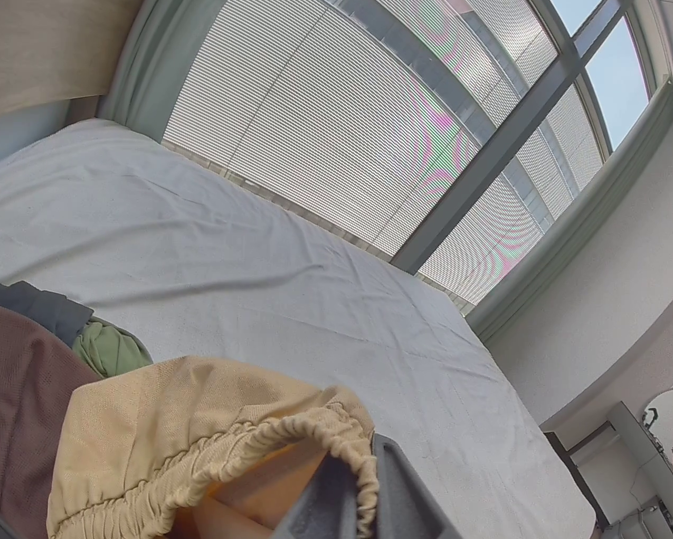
Query: Which has more distance from the camera: pixel (x=548, y=241) or pixel (x=195, y=93)?
Result: Pixel (x=548, y=241).
Query: Along the viewing direction, how far away is pixel (x=483, y=296)? Roughly is fine.
Result: Approximately 1.8 m.
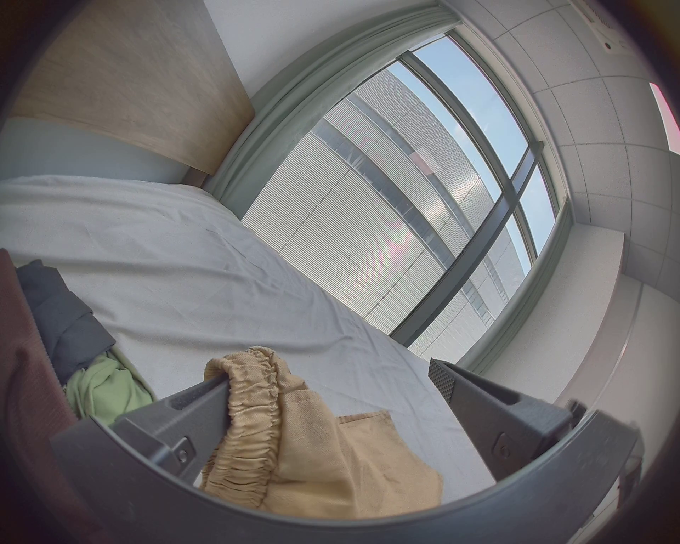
Query: Which has more distance from the camera: pixel (x=403, y=411) or pixel (x=388, y=169)?
Result: Pixel (x=388, y=169).
Query: Along the viewing direction, how far away is pixel (x=437, y=311)? Roughly is fine.
Result: Approximately 1.2 m.
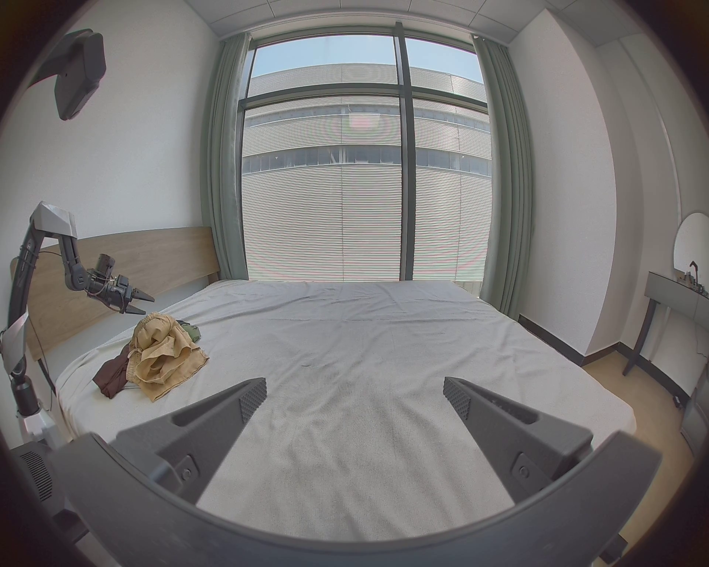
Query: Which has more distance from the camera: pixel (x=276, y=233) or pixel (x=277, y=346)?
Result: Pixel (x=276, y=233).
Query: Along the viewing direction, how far away is pixel (x=271, y=306)? Roughly is fine.
Result: Approximately 1.0 m.
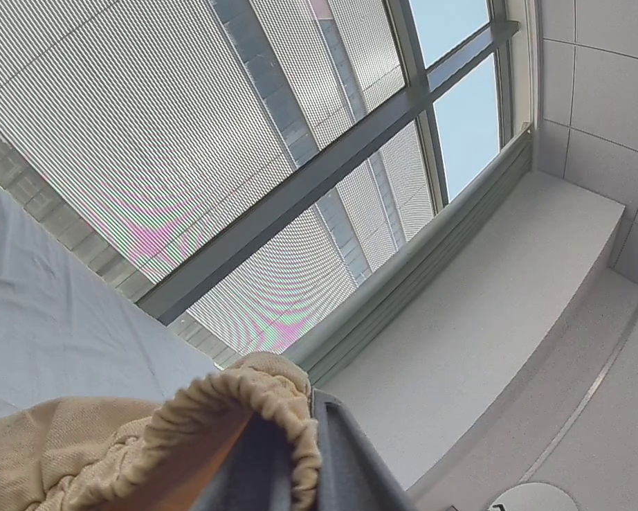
Query: Which has more distance from the camera: pixel (x=452, y=401) or pixel (x=501, y=167)?
Result: Pixel (x=501, y=167).
Query: Along the viewing direction, how far away is pixel (x=10, y=171)? Roughly is fine.
Result: Approximately 0.8 m.
